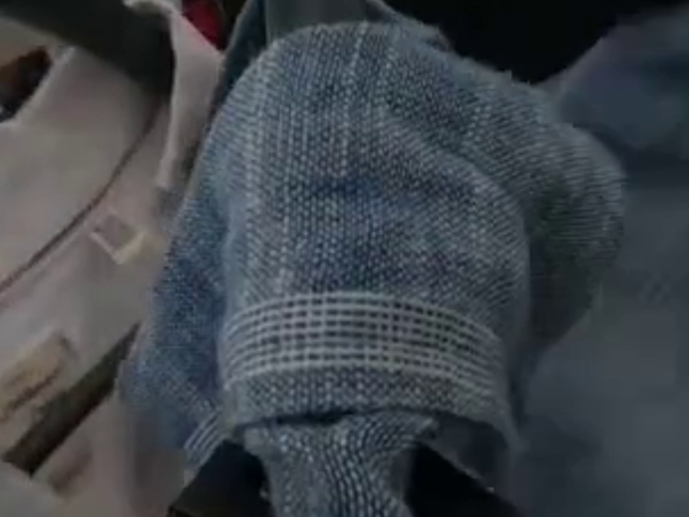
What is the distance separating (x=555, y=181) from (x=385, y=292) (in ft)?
0.128

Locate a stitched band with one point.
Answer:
(364, 326)

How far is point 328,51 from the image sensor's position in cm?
10.3

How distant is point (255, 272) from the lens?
9.4cm

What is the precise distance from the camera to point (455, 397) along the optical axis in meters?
0.089

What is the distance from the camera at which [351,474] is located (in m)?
0.077

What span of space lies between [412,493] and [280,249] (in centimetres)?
3.4

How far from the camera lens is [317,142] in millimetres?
98

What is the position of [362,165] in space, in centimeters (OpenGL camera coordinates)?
(0.2, 1.2, -9.8)

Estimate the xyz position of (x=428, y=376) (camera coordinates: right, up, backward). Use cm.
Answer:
(1.0, -1.4, -8.8)

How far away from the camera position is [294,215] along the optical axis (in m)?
0.095

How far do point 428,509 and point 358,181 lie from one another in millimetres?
42

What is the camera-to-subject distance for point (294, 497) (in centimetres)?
7.6

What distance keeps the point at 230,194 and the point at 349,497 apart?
0.152ft

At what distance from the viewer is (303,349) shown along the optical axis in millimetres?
87
